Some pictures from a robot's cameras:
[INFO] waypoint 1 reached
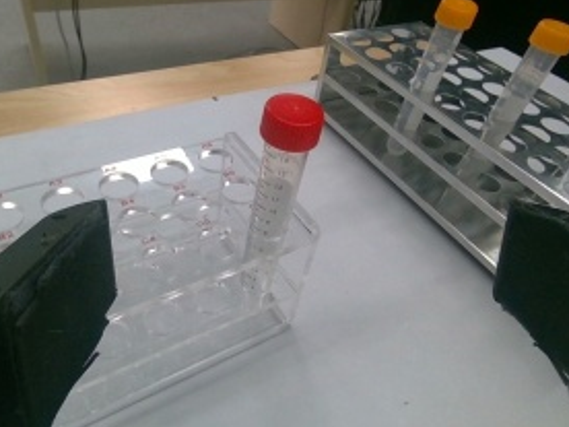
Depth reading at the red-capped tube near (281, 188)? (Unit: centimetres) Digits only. 16.7
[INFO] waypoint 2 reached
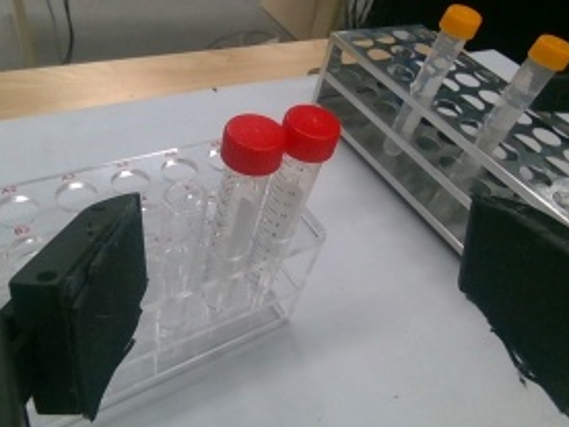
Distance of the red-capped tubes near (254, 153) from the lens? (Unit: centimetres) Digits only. 14.2
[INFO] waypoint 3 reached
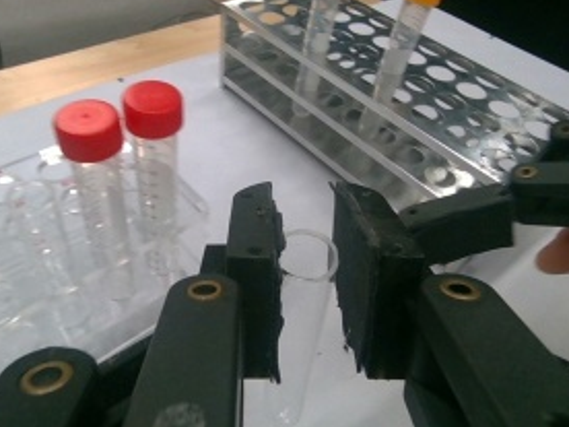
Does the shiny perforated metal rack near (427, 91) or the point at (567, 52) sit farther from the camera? point at (567, 52)
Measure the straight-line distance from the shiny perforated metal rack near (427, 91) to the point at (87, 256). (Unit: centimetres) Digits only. 21.6
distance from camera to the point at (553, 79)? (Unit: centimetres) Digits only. 46.9
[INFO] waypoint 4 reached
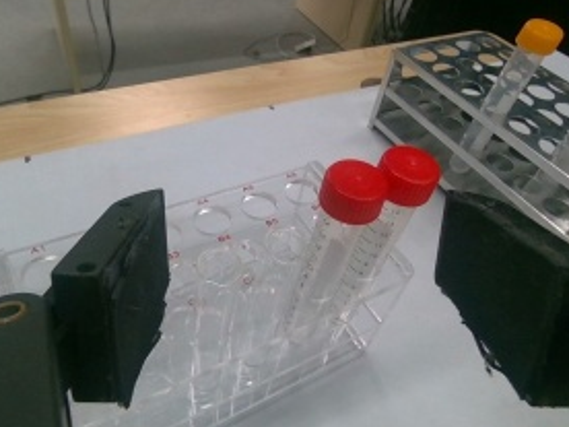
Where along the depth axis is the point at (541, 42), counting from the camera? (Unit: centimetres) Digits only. 25.6
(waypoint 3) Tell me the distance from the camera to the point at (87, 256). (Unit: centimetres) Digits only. 17.3
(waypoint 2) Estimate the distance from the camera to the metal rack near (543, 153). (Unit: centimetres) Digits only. 28.1
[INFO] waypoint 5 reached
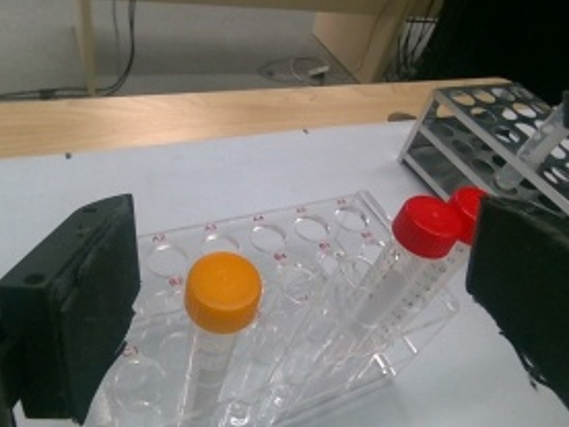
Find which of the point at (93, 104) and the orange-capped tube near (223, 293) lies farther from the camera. point at (93, 104)
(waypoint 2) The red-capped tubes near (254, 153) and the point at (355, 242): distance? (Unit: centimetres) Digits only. 17.4
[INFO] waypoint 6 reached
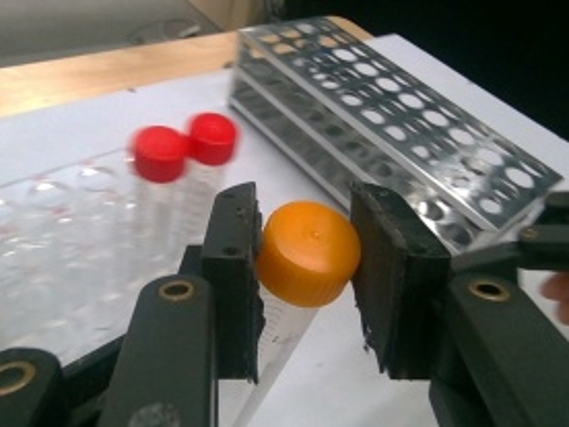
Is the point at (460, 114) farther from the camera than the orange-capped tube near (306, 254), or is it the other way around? point at (460, 114)
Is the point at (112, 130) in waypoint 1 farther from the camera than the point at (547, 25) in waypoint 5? No.
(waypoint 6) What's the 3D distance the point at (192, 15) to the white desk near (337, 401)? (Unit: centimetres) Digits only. 219.5
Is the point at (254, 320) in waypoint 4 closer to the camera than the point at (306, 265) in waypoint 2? Yes.
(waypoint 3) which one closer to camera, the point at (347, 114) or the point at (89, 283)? point at (89, 283)
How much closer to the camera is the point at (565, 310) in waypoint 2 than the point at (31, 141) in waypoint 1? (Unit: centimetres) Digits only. 23.8
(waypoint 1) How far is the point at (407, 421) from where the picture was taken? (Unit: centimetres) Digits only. 21.2
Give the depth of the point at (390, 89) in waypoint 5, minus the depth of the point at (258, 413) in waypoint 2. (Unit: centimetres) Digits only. 33.9
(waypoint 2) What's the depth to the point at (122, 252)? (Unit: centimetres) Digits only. 8.1
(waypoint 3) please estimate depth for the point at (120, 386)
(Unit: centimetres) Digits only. 6.8
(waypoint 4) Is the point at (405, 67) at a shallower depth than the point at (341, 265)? No.
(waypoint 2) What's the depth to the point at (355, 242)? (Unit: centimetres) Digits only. 30.1
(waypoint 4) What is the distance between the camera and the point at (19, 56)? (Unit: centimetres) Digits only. 165.9
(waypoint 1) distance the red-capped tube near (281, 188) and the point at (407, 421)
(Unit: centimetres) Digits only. 12.9
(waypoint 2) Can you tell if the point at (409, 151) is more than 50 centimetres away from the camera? No.
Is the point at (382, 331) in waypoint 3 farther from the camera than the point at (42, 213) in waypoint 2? No.
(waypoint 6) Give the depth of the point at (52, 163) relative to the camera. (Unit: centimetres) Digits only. 30.9
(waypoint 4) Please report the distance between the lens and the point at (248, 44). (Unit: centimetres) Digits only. 196.8
